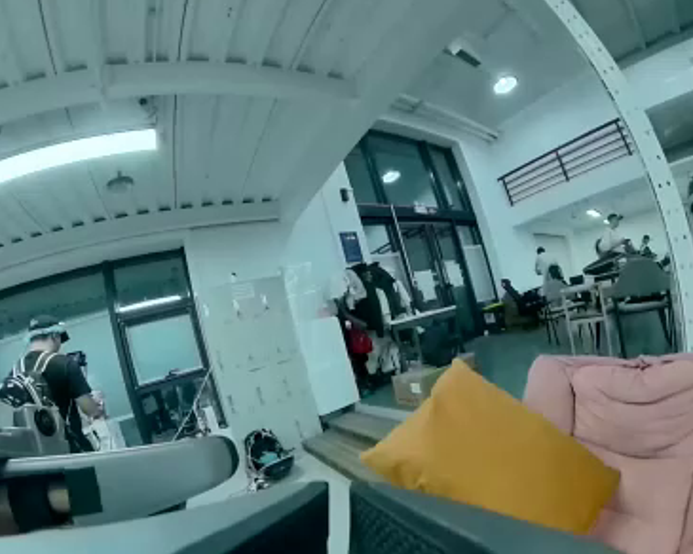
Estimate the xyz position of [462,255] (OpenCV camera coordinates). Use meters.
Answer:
(2.362, -0.503, 5.782)

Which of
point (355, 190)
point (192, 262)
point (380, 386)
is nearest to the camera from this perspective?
point (192, 262)

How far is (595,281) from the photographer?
2.301 metres

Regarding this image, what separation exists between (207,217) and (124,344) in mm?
1742

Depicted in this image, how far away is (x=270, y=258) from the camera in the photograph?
3437mm

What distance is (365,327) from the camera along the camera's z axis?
11.234 ft

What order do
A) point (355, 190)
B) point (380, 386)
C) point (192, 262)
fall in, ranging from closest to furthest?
point (192, 262)
point (380, 386)
point (355, 190)

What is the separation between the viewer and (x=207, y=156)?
7.958ft

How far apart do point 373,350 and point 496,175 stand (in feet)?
18.766

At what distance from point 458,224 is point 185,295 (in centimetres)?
532.0

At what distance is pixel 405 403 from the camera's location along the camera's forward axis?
7.831 feet

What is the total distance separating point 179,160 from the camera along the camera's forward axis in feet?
7.650

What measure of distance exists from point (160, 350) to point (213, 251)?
1.307 metres

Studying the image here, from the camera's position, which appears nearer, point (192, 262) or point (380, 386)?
point (192, 262)

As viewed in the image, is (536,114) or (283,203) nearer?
(283,203)

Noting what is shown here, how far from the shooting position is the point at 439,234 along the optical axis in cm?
568.5

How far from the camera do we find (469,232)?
6153 millimetres

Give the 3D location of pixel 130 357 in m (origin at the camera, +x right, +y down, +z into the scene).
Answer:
(-2.474, 0.800, 2.696)

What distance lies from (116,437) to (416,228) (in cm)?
548.4

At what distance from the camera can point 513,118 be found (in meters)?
6.029

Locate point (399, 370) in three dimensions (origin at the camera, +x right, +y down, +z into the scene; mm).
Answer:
(690, 1179, 3477)

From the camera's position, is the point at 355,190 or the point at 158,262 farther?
the point at 355,190

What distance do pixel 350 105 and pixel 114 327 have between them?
3.222m
